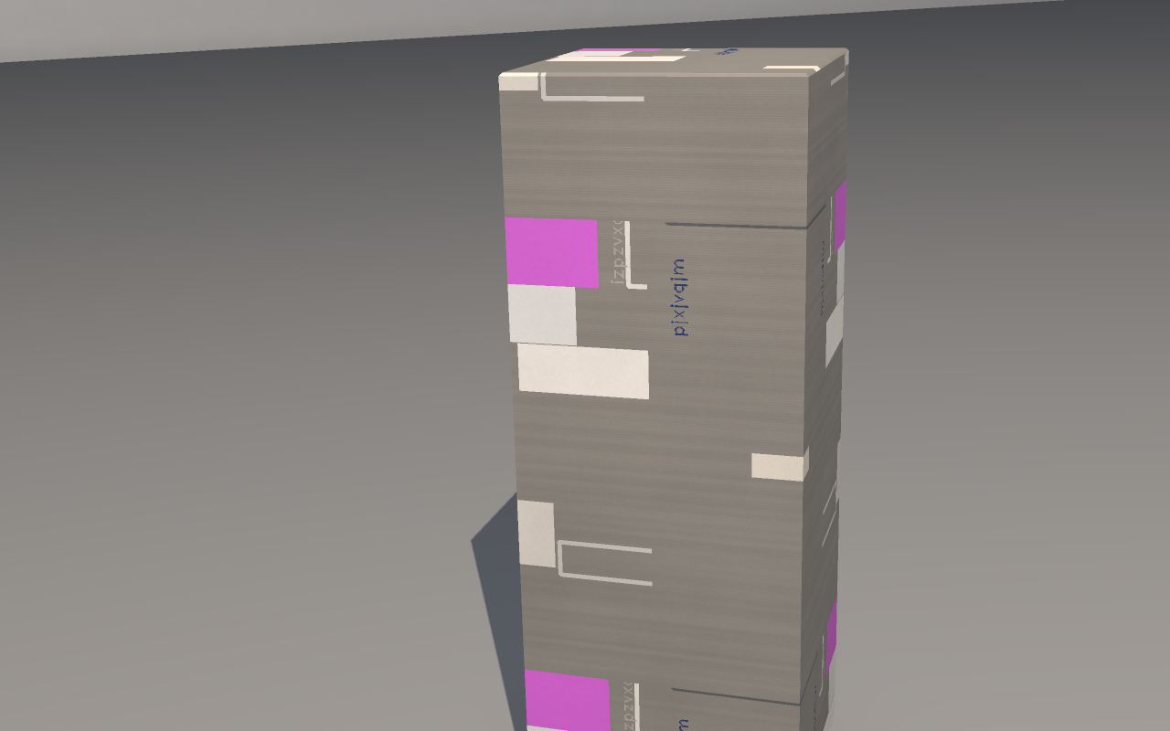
1. depth from camera for the spot at pixel (x=171, y=469)
Answer in a sentence.
The spot at pixel (x=171, y=469) lies at roughly 708 mm from the camera.
2. How much distance separates the camera from the box at (x=677, y=383)? Answer in a sentence.
The estimated depth of the box at (x=677, y=383) from the camera is 383 mm.
3. Which sits further from the lens, the spot at pixel (x=846, y=549) or the spot at pixel (x=643, y=700)? Answer in a sentence.
As for the spot at pixel (x=643, y=700) and the spot at pixel (x=846, y=549), the farther away is the spot at pixel (x=846, y=549).
4. What's the depth to the spot at pixel (x=556, y=302)? Answer in a sentence.
The depth at the spot at pixel (x=556, y=302) is 386 mm.
5. Let me know the depth of the spot at pixel (x=750, y=525). Answer in a sentence.
The spot at pixel (x=750, y=525) has a depth from the camera of 388 mm.
6. How far is the box at (x=677, y=383) to the spot at pixel (x=835, y=258)? Answer in a sentence.
The segment joining the box at (x=677, y=383) and the spot at pixel (x=835, y=258) has a length of 65 mm.
7. What's the depth to the spot at pixel (x=704, y=337)? Answer in a sentence.
The spot at pixel (x=704, y=337) is at a depth of 377 mm.
8. What's the range from the camera to the spot at pixel (x=835, y=258)? Answer in a sentence.
Relative to the camera, the spot at pixel (x=835, y=258) sits at a depth of 414 mm.
